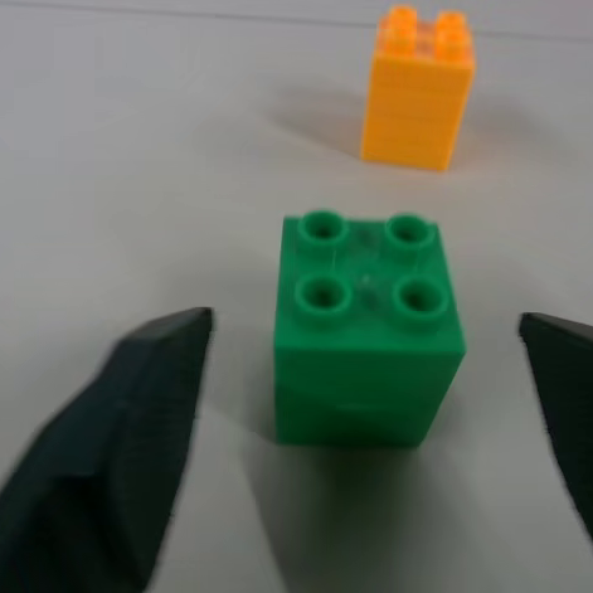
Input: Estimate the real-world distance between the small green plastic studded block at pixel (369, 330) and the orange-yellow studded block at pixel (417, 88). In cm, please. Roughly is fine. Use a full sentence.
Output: The distance from the small green plastic studded block at pixel (369, 330) to the orange-yellow studded block at pixel (417, 88) is 11 cm.
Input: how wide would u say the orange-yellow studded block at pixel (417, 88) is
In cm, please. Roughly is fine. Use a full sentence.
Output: The width across the orange-yellow studded block at pixel (417, 88) works out to 3 cm.
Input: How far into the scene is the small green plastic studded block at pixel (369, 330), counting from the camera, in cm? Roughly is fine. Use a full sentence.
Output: Relative to the camera, the small green plastic studded block at pixel (369, 330) sits at a depth of 9 cm.
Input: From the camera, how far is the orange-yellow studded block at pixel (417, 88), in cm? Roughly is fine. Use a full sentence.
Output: The orange-yellow studded block at pixel (417, 88) appears at a camera distance of 17 cm.
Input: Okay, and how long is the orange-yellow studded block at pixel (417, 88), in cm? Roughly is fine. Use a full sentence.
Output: At full length, the orange-yellow studded block at pixel (417, 88) measures close to 5 cm.
